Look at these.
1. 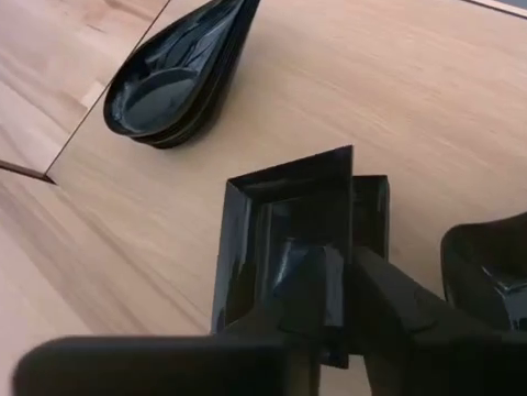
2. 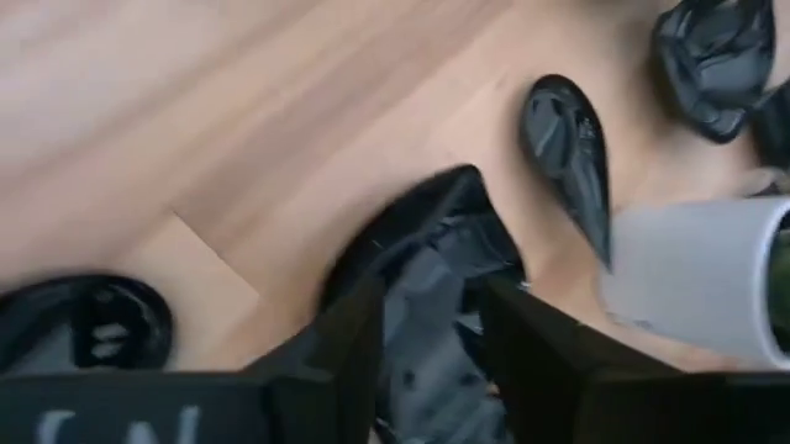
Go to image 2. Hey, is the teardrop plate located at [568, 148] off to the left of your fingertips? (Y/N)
N

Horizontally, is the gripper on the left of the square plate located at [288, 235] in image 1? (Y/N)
N

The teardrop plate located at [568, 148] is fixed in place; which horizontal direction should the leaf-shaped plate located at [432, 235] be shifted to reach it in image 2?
right

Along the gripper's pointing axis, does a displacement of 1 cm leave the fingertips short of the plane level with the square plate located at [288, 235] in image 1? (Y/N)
Y

